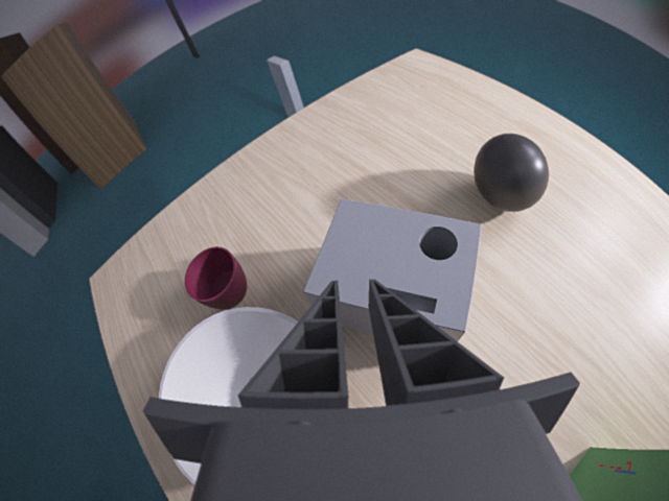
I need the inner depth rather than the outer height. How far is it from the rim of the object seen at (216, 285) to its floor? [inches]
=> 1.3
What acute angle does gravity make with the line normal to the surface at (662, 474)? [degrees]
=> 90
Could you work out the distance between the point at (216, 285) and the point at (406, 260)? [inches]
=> 6.8
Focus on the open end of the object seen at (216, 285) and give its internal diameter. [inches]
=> 1.8
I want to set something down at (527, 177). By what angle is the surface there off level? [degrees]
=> 50
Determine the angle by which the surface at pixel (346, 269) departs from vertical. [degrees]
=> 90
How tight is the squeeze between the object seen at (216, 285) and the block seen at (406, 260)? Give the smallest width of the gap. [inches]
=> 2.7
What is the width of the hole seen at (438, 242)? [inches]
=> 0.9
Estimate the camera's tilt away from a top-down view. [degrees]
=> 31
